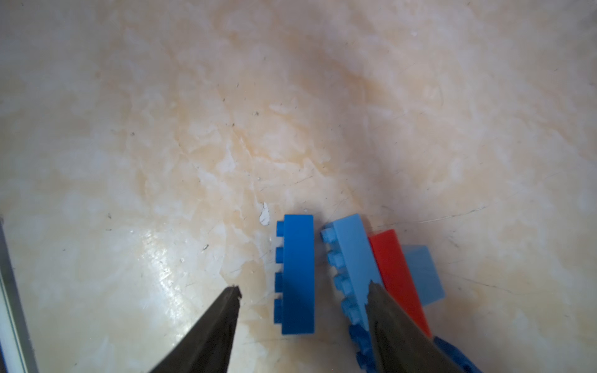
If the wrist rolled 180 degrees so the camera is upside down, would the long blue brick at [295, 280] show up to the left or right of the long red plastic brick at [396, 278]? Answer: right
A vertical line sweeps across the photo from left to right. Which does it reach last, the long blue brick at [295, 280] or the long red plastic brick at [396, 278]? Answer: the long red plastic brick
